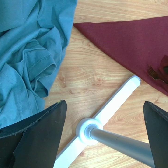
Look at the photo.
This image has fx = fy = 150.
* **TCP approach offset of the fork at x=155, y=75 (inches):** 10
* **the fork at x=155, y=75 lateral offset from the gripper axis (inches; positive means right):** 6
